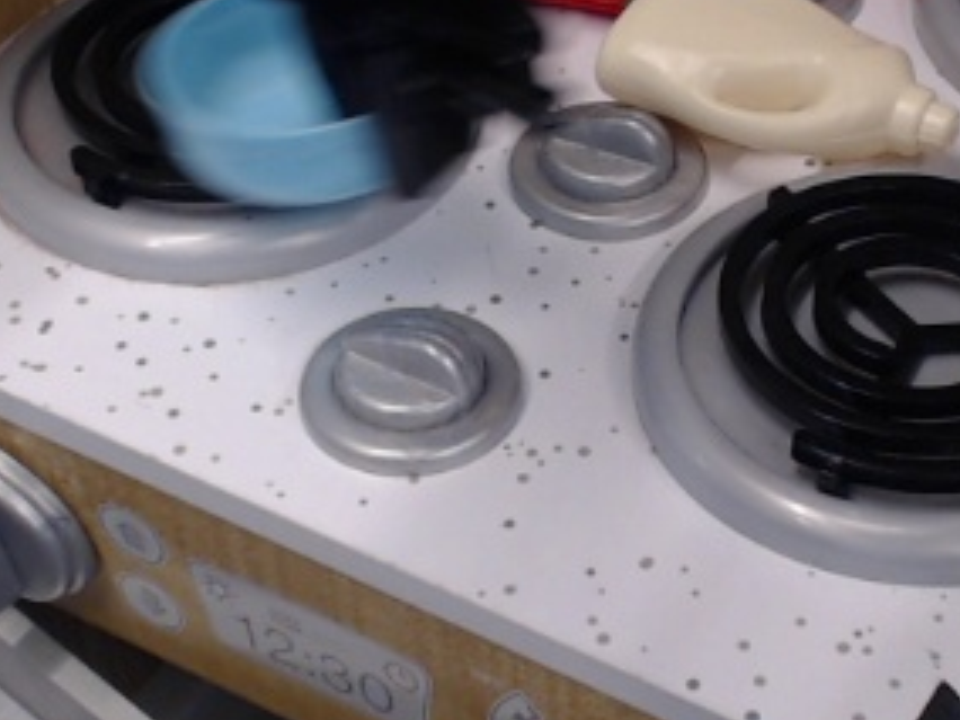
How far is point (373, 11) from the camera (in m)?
0.460
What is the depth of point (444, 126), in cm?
48.3
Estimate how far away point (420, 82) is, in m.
0.451
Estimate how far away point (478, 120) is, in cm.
48.9
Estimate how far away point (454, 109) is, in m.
0.483
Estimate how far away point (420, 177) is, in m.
0.479
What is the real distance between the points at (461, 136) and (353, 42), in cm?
3.5
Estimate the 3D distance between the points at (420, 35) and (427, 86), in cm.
1.2
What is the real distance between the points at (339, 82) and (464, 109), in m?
0.030
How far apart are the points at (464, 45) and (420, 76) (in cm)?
1.2
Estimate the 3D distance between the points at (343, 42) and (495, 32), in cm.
5.8
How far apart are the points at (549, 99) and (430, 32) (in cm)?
3.0
